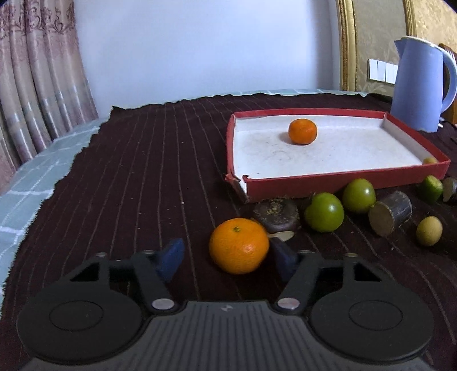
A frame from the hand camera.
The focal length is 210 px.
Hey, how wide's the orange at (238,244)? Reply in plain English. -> The width across the orange at (238,244) works out to 4.1 centimeters.
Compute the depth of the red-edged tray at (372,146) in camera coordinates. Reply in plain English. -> The red-edged tray at (372,146) lies at roughly 27.7 centimeters from the camera.
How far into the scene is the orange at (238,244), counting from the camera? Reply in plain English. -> Seen from the camera, the orange at (238,244) lies at a depth of 13.7 centimeters.
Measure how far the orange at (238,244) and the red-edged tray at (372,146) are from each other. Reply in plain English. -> The vector from the orange at (238,244) to the red-edged tray at (372,146) has a length of 28.3 centimeters.
